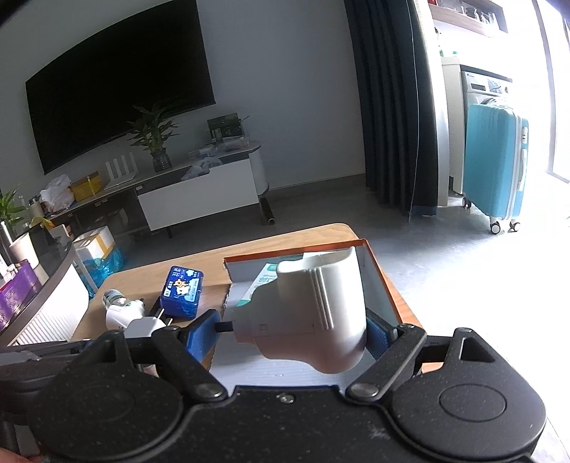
point (x=404, y=60) camera range = 85cm
point (x=179, y=415) depth estimate = 5cm
relative depth point (x=128, y=104) wrt point (x=473, y=249) = 24cm
lens-to-point (x=296, y=225) distance = 139cm
